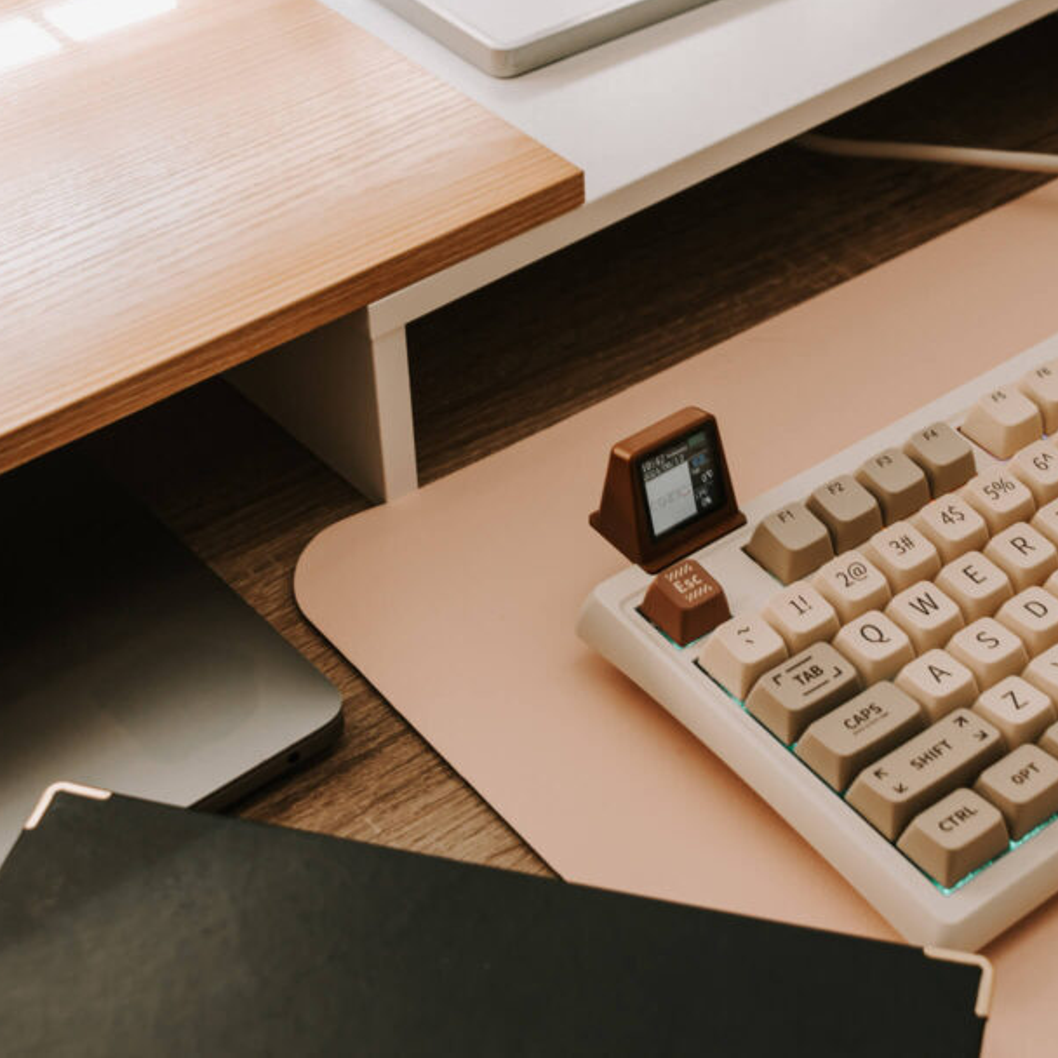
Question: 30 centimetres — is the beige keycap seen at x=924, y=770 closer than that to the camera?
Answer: No.

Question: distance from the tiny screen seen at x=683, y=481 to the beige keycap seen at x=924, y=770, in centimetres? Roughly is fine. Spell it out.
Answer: Eleven centimetres.

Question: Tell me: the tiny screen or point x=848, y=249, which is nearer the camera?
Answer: The tiny screen.

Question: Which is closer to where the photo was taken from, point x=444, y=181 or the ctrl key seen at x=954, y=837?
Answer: The ctrl key seen at x=954, y=837.

